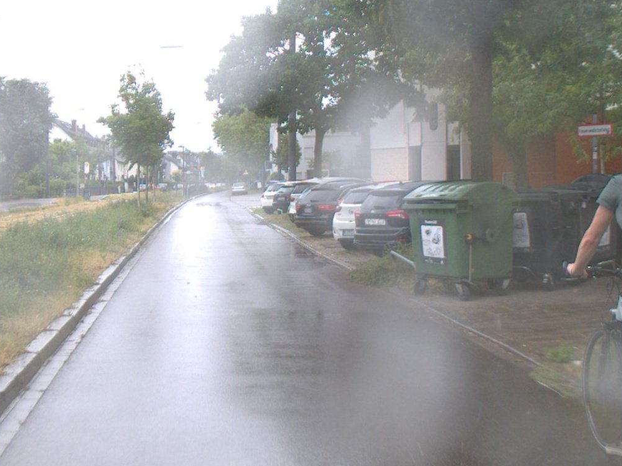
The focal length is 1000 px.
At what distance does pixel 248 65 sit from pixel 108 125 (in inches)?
253

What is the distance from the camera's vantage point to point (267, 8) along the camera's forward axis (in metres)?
39.9

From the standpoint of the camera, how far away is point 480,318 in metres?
11.4

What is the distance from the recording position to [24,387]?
7256 mm

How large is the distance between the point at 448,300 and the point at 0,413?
25.2 ft

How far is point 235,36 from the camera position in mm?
43404

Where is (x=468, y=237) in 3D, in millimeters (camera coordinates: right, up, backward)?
(1999, -49, -13041)

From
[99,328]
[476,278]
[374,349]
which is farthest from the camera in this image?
[476,278]

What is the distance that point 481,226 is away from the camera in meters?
13.1

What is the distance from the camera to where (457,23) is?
17245 millimetres

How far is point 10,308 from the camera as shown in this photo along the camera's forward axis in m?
10.7

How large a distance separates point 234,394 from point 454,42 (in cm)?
1222

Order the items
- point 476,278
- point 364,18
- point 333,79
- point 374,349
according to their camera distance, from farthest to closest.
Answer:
1. point 333,79
2. point 364,18
3. point 476,278
4. point 374,349

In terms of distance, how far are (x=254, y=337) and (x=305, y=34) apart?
2988cm

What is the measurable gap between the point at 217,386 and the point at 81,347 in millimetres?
2257

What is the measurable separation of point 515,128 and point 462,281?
58.6 ft

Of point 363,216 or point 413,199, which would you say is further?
point 363,216

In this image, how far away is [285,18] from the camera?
130ft

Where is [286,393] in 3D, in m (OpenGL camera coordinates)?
(-0.18, -1.11, -7.32)

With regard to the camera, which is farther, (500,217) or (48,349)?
(500,217)

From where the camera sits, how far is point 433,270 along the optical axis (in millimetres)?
13584

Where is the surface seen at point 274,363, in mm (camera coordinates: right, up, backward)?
(-313, -1048, -8490)

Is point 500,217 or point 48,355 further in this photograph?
point 500,217
